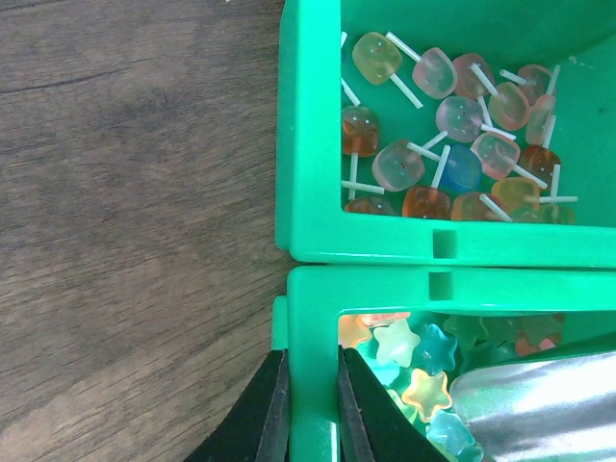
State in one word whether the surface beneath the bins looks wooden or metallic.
Wooden
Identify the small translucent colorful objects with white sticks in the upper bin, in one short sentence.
They look like small toy lollipops.
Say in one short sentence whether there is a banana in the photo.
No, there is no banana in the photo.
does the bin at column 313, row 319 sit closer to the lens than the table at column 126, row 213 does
yes
